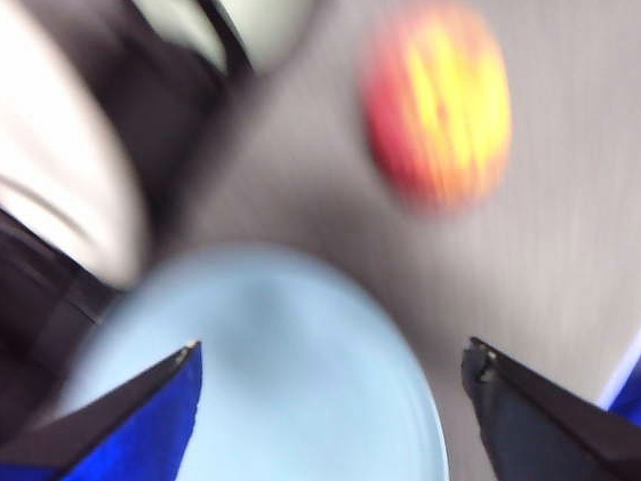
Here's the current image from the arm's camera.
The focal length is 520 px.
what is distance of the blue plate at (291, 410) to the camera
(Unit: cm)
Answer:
26.6
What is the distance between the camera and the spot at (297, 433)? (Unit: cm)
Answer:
26.2
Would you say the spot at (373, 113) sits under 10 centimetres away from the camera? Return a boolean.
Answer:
false
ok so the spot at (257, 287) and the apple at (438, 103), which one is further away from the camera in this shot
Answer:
spot at (257, 287)
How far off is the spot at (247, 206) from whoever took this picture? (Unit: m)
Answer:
0.315
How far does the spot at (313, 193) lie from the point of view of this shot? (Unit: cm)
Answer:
30.5
